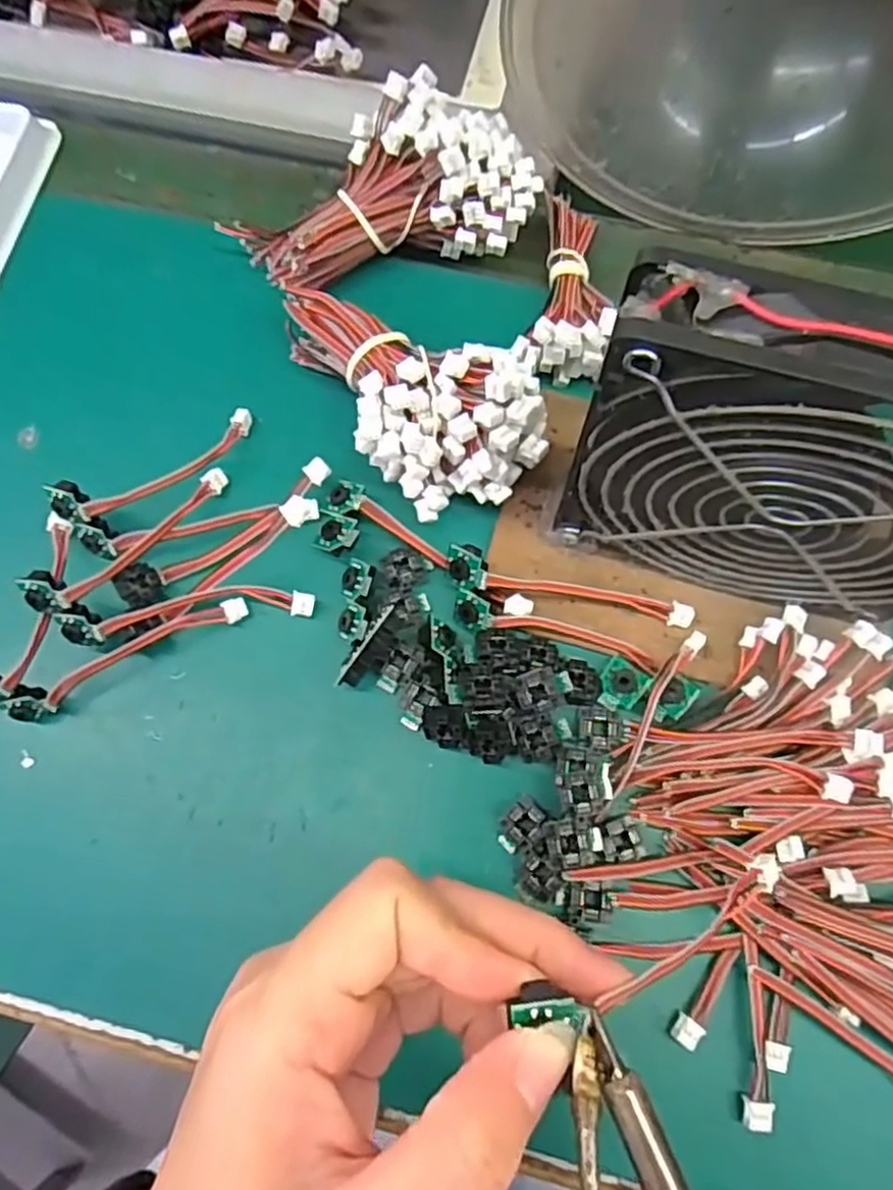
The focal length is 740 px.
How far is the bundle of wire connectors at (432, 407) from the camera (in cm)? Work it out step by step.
Edges: (291, 356), (546, 427)
Physical span ≈ 9.8 cm
Span in pixels = √((546 - 291)² + (427 - 356)²) = 265 px
Distance from the camera = focal length × physical span / span in pixels = 740 × 9.8 / 265 = 27.4 cm
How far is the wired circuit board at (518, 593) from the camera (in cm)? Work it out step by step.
Edges: (447, 555), (692, 623)
Physical span ≈ 9.0 cm
Span in pixels = √((692 - 447)² + (623 - 555)²) = 254 px
Distance from the camera = focal length × physical span / span in pixels = 740 × 9.0 / 254 = 26.2 cm
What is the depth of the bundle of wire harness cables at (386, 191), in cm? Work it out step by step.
Edges: (286, 289), (488, 110)
Physical span ≈ 10.8 cm
Span in pixels = √((488 - 286)² + (289 - 110)²) = 270 px
Distance from the camera = focal length × physical span / span in pixels = 740 × 10.8 / 270 = 29.6 cm
